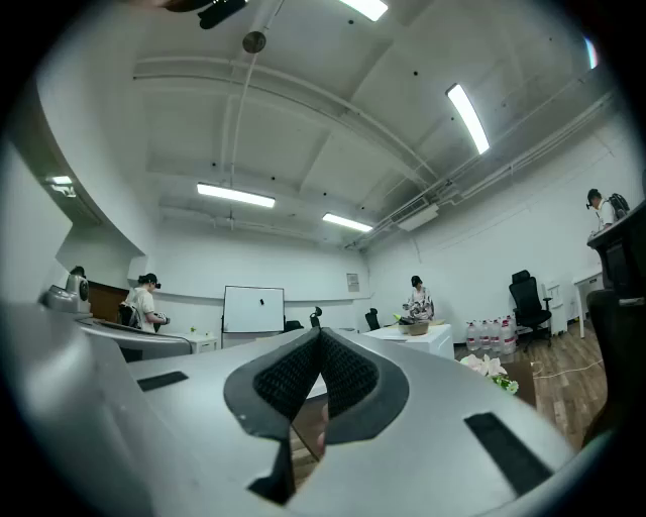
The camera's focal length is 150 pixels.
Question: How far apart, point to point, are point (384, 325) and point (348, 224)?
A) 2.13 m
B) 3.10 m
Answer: B

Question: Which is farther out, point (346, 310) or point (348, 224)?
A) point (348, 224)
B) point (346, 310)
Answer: B

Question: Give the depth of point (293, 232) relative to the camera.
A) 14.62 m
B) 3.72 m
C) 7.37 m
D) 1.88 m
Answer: B

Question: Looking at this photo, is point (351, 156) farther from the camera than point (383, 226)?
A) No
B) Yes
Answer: A

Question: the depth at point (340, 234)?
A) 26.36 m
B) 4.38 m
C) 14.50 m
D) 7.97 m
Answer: B

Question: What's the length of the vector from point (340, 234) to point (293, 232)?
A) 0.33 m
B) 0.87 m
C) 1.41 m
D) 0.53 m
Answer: C

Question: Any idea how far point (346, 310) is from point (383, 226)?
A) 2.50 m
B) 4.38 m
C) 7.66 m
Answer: A

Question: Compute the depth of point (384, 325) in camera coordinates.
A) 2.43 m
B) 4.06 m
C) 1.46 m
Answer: B

